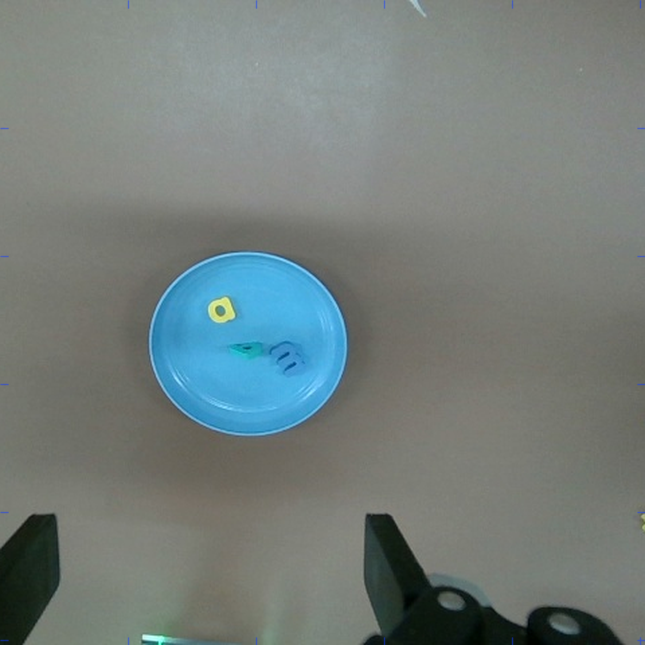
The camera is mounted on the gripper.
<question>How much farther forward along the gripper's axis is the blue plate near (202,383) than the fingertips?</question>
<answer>Roughly 15.3 inches.</answer>
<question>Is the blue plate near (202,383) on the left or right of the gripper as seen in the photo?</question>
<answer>Left.</answer>
